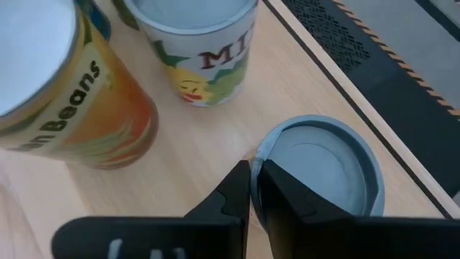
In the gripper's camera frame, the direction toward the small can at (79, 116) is up.
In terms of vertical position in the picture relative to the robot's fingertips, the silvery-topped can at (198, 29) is further up.
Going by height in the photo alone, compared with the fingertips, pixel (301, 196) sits lower.
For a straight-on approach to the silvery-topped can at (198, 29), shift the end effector 25 mm to the left and 61 mm up.
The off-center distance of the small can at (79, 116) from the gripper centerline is 70 mm to the left.
